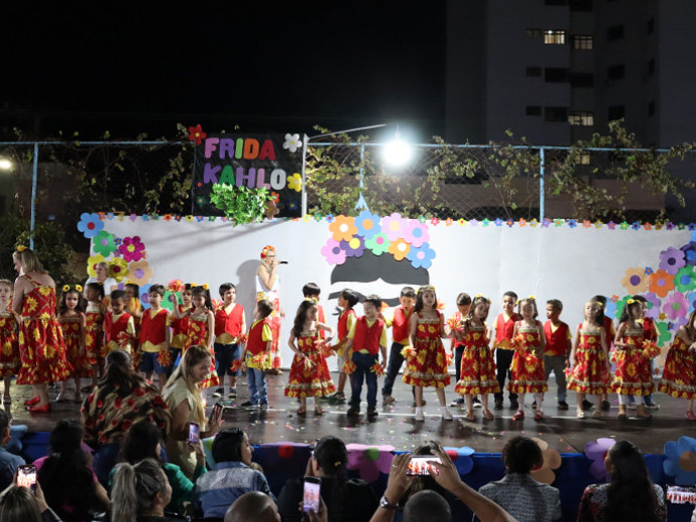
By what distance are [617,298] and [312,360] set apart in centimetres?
520

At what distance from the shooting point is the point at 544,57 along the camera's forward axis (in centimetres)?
3497

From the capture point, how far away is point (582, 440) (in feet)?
22.1

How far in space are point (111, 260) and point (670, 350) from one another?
7601 mm

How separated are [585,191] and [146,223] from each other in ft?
21.9

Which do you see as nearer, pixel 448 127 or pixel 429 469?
pixel 429 469

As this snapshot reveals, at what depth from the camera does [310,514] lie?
302 centimetres

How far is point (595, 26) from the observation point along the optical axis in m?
37.0

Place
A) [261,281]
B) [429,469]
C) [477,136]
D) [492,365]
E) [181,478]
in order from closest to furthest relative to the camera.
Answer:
[429,469]
[181,478]
[492,365]
[261,281]
[477,136]

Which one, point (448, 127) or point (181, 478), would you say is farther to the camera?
point (448, 127)

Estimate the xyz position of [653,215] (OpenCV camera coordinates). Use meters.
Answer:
(9.60, -1.44, 22.96)

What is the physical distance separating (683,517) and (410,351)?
3.61 meters

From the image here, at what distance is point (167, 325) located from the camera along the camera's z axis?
8649mm

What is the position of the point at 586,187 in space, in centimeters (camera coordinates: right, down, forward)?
(365, -113, 1121)

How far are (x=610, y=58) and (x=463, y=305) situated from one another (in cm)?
3179

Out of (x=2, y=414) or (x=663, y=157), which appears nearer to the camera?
(x=2, y=414)

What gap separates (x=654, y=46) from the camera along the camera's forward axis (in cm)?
3313

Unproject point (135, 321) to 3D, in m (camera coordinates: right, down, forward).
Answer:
(-2.64, 0.75, 9.05)

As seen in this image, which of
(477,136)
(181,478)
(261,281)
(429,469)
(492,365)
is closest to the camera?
(429,469)

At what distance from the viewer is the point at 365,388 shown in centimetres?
1001

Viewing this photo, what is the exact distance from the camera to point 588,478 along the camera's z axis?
15.5 feet

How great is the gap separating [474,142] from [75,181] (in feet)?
81.8

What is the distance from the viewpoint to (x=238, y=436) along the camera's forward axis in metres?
3.83
